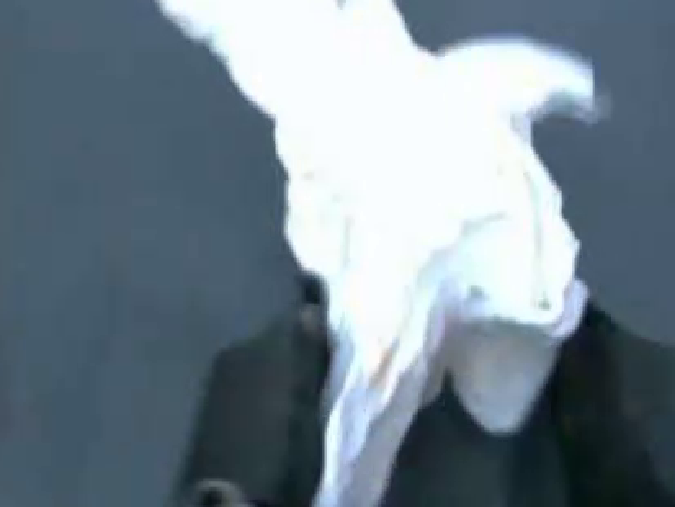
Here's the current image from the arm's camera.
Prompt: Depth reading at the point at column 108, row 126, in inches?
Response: 6.4 in

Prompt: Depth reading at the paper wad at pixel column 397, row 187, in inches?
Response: 4.6 in

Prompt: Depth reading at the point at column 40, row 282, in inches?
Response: 5.7 in

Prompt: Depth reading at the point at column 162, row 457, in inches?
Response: 5.0 in

